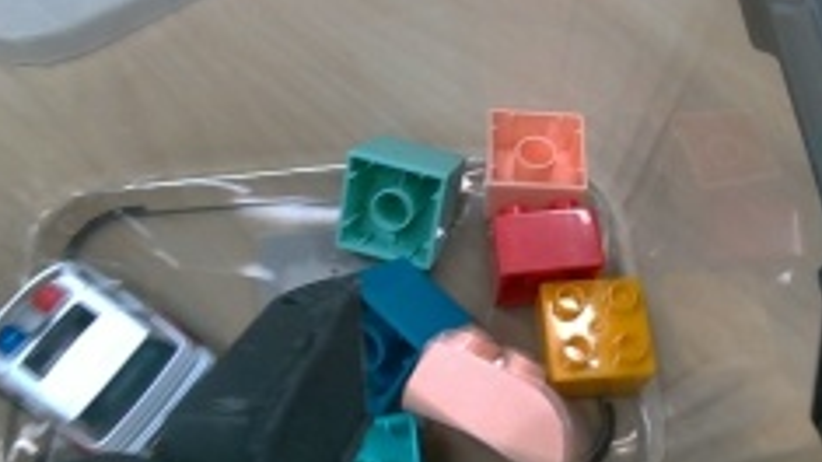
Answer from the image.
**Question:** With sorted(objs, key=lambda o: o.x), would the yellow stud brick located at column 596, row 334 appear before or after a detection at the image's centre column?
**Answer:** after

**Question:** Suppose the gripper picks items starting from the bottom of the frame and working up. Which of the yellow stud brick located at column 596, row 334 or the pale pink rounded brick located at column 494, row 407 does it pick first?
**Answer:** the pale pink rounded brick

